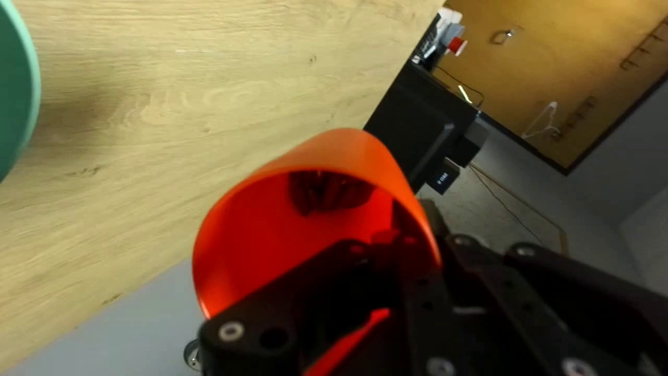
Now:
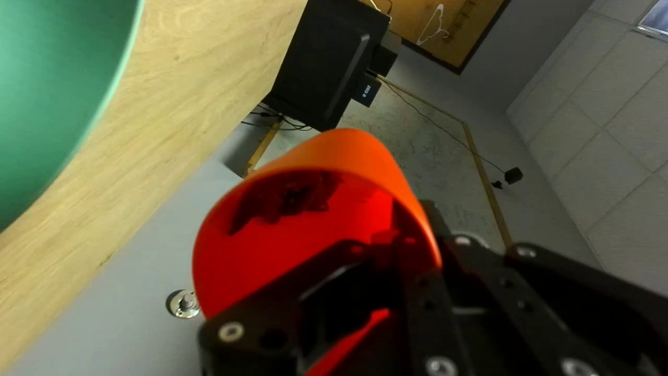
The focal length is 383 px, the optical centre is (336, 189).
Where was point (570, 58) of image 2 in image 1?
out of view
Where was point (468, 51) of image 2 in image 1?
[580, 153]
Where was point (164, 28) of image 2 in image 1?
[189, 106]
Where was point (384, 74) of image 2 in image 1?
[465, 164]
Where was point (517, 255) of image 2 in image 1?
on the gripper
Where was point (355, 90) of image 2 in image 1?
[430, 175]
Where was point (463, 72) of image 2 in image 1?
[571, 174]
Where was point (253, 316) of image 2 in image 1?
on the gripper
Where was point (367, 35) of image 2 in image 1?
[451, 125]
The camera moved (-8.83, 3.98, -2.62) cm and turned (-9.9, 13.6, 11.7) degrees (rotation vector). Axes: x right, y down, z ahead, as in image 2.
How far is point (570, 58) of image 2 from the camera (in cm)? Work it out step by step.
Same point in image 1: out of view, so can't triangulate
Estimated depth ≈ 250.0 cm
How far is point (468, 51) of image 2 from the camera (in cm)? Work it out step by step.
Same point in image 1: (580, 153)
Lens distortion: small
Without the rotation = (580, 153) rotated by (9.9, -13.6, -11.7) degrees = (457, 55)
Shift in x = 457 − 468 = -11 px
Pixels from centre = 457 − 336 = 121 px
Depth = (focal length × move right − pixels from centre × move ahead) / shift = (383 × (-8.83) − 121 × (-2.62)) / (-11) = (-3381.89 − (-317.02)) / (-11) = -3064.87 / (-11) = 278.6 cm
